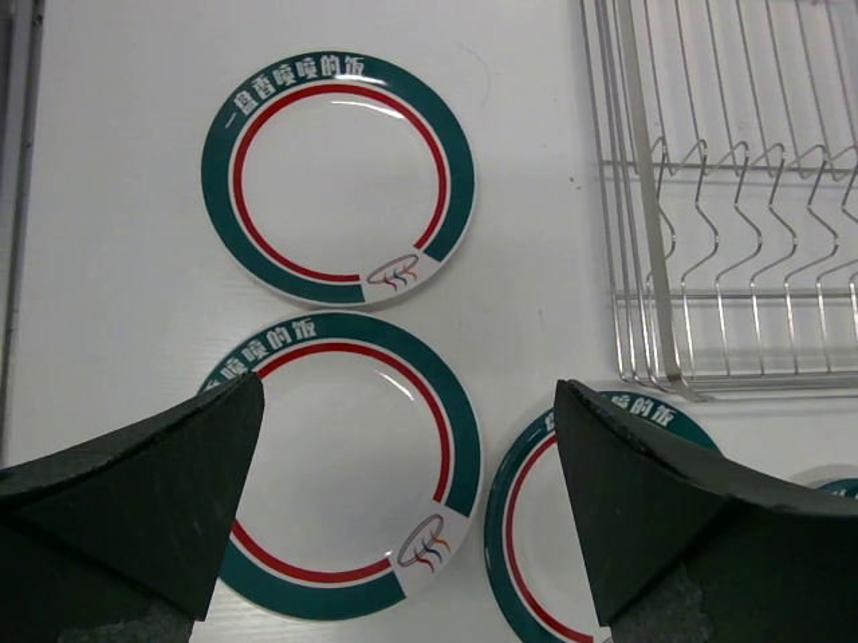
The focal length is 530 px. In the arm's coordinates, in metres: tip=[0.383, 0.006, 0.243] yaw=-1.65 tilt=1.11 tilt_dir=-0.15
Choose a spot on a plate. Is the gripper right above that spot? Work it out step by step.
Plate: pixel (365, 478)
Going straight down, the gripper lands at: (374, 419)
Gap right in the image ≈ -0.005 m
Gap up in the image ≈ -0.042 m
Image right, in the arm's axes = (cos(yaw), sin(yaw)) = (cos(-1.65), sin(-1.65)) = (-0.079, -0.997)
Image up, in the arm's axes = (-sin(yaw), cos(yaw)) = (0.997, -0.079)
Move = gap right × image right + gap up × image up = -0.005 × (-0.079, -0.997) + (-0.042) × (0.997, -0.079) = (-0.041, 0.008) m
New position = tip + move = (0.383, 0.006) + (-0.041, 0.008) = (0.342, 0.014) m
Distance to move = √((-0.041)² + 0.008²) = 0.042 m
Lined up (within 0.02 m)? 0.042 ≥ 0.02, so no
